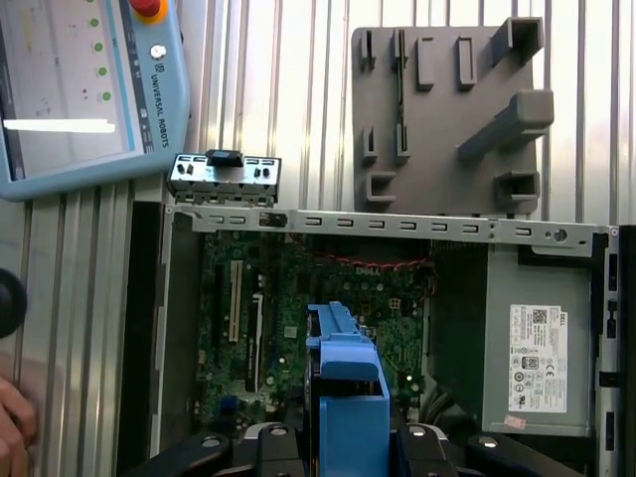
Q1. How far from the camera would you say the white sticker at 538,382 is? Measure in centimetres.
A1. It's 28.3 cm away.

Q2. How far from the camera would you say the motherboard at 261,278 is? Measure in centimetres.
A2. It's 36.6 cm away.

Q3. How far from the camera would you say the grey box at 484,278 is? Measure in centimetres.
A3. It's 29.4 cm away.

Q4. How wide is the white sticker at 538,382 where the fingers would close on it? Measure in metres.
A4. I'd estimate 0.042 m.

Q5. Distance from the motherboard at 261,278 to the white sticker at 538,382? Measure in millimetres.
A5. Roughly 238 mm.

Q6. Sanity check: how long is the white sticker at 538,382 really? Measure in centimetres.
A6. It measures roughly 7.6 cm.

